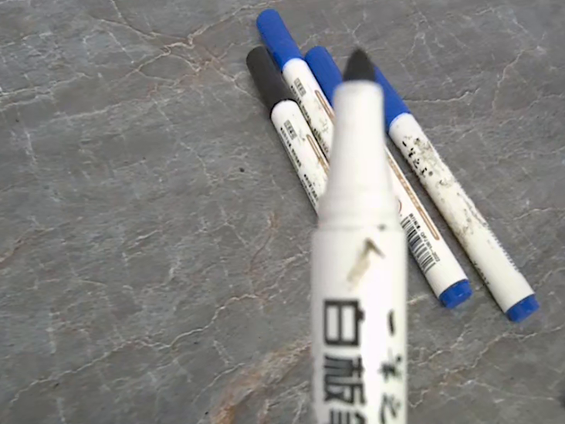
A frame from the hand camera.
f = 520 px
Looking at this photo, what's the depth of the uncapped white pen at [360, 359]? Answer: 62 mm
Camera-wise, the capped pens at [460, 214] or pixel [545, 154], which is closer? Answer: the capped pens at [460, 214]
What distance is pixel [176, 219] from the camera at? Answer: 227 mm
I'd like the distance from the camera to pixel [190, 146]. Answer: 248 mm
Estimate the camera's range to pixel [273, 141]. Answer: 253 mm
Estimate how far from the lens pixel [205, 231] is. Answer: 225 mm
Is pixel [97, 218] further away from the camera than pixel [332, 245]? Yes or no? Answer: yes
